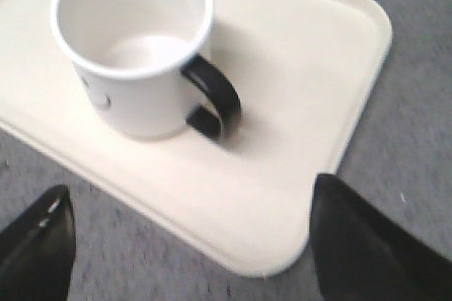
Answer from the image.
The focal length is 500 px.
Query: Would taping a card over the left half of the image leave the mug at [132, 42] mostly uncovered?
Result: no
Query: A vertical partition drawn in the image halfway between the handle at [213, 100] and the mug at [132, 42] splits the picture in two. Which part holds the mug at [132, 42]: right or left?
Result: left
